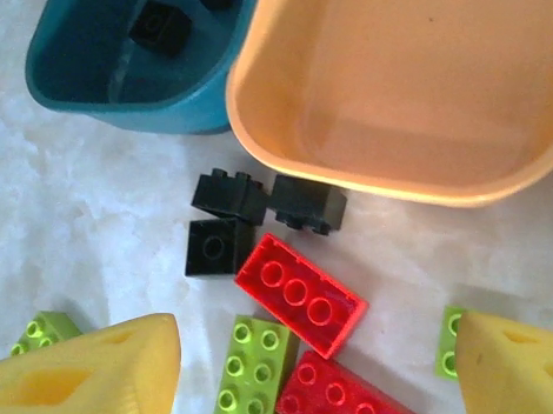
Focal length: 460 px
From the camera's viewpoint, on which side of the lime brick at (261, 354) is the small black plastic brick at (162, 28) located: left or right?
A) left B) right
A
If the gripper needs to retreat from the small black plastic brick at (162, 28), does it go right or left from the camera's viewpoint?
A) left B) right
B
If pixels are streamed from the bottom row upward, does the red lego at (321, 311) arrive before the small black plastic brick at (162, 28)?
A) yes B) no
A
